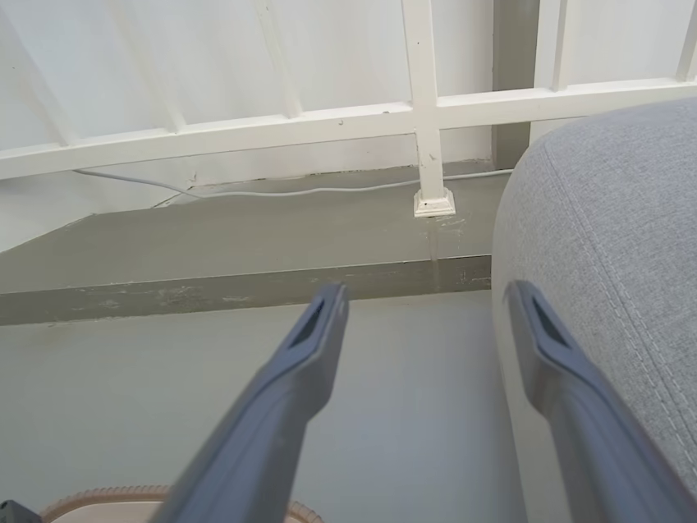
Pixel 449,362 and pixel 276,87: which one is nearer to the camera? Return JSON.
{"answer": "pixel 449,362"}

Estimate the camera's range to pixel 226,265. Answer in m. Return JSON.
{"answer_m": 0.698}

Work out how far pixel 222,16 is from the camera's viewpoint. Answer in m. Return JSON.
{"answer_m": 0.781}

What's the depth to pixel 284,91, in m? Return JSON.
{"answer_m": 0.618}

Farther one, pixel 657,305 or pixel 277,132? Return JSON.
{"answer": "pixel 277,132"}

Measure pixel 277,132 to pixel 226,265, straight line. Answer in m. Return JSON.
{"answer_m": 0.230}

